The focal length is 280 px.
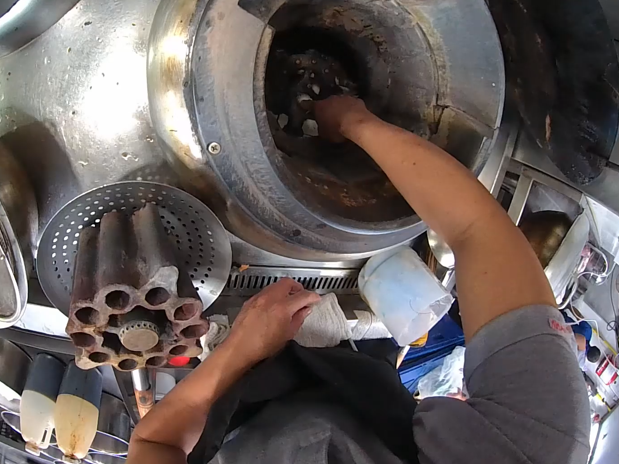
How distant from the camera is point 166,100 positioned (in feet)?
0.72

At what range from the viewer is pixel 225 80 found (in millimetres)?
205

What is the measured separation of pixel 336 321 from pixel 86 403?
0.49m

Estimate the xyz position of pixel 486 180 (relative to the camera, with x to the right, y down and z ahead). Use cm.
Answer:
(41.3, -11.9, 53.7)

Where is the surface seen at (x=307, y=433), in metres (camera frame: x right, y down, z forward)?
(0.003, 0.170, 0.190)

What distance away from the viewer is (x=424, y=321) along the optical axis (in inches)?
21.52

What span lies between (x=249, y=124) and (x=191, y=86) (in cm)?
6.8

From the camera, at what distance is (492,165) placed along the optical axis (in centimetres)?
52.6

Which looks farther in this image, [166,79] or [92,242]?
[92,242]

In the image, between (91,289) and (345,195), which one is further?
(345,195)

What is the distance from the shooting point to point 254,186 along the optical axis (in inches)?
10.88

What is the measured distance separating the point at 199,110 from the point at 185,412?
0.36 metres

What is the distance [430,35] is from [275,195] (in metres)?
0.36

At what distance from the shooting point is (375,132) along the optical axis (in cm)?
32.9

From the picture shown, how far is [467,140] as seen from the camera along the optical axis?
1.168 feet

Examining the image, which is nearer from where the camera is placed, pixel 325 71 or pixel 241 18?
pixel 241 18

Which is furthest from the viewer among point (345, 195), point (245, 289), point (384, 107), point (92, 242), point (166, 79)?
point (384, 107)

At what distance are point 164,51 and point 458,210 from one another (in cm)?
32.8

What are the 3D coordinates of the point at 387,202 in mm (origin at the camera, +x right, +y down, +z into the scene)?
(114, -43, 391)

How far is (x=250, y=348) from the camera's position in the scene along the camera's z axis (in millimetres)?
315

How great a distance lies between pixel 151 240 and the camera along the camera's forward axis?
0.23 meters

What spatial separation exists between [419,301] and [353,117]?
0.32 meters

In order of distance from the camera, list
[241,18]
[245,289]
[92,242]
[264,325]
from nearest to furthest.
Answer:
[241,18] < [92,242] < [264,325] < [245,289]
